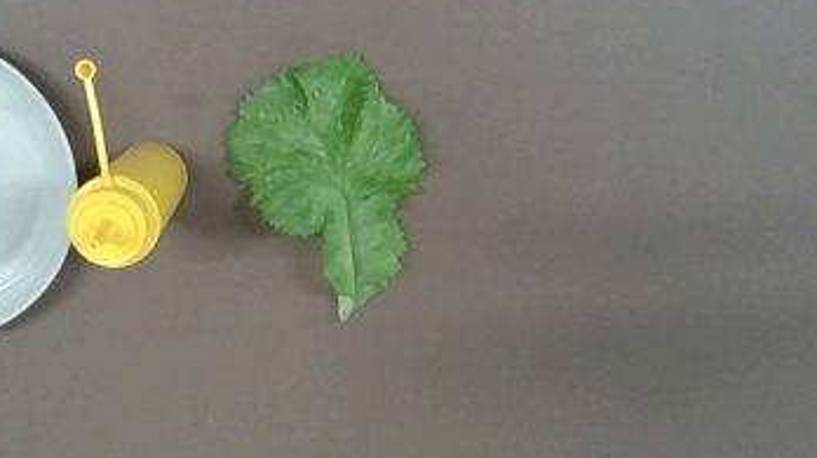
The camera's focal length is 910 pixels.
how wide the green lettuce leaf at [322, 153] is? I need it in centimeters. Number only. 10.9
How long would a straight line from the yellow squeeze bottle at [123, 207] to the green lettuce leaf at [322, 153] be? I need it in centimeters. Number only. 16.8
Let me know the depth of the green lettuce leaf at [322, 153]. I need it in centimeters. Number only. 57.3
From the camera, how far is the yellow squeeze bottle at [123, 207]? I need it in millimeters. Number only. 443
